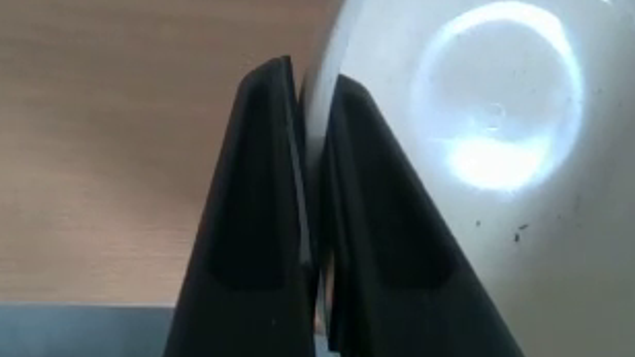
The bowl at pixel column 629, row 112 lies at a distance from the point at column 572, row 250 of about four centimetres.
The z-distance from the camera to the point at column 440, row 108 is seventeen centimetres.
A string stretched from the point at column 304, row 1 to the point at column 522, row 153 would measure nine centimetres.
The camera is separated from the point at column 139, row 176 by eighteen centimetres.
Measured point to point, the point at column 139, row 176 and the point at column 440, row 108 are eight centimetres apart.
